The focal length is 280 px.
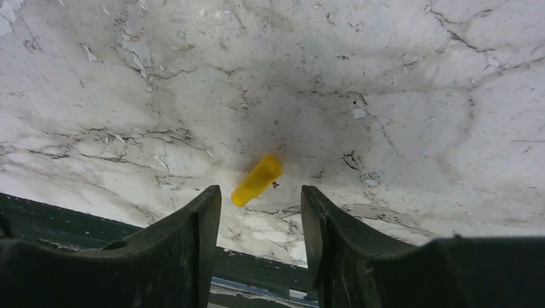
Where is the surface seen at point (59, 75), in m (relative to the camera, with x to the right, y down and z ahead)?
(-0.108, -0.041, 0.138)

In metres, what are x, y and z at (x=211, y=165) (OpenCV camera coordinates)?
(-0.037, 0.006, 0.164)

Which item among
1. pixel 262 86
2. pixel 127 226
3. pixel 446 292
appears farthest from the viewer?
pixel 127 226

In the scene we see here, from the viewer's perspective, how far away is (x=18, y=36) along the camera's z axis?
0.127 m

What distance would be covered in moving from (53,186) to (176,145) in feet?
0.422

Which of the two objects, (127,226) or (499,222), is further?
(127,226)

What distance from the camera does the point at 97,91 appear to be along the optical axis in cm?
14.1

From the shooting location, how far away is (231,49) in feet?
0.377

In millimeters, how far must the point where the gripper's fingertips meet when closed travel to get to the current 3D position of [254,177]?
10

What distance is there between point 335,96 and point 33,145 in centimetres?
19.5

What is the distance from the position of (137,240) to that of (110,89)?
0.095 m

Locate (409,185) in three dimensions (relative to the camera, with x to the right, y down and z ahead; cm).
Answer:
(7.1, 1.6, 14.7)

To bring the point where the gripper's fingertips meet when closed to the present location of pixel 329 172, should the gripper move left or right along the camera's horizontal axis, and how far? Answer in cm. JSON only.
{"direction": "right", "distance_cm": 3.7}

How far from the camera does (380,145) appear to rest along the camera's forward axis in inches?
5.27

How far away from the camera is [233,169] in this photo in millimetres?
163

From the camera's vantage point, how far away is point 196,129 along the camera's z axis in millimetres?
147

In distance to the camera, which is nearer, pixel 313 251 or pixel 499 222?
pixel 313 251

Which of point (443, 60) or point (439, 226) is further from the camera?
point (439, 226)

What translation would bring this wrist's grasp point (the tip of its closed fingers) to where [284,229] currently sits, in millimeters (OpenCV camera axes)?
(14, 33, 46)

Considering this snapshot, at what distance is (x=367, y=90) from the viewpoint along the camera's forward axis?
11.6 centimetres

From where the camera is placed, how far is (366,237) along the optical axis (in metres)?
0.078

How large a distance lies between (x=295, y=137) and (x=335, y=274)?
0.251 ft

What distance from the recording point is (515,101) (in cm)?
10.9

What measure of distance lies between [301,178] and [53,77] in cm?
13.9

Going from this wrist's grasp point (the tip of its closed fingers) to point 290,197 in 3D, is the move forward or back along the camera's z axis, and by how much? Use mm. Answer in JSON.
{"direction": "forward", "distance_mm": 21}

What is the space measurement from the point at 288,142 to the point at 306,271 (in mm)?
140

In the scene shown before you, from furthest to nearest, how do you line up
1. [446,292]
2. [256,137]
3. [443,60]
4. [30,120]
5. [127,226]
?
[127,226] → [30,120] → [256,137] → [443,60] → [446,292]
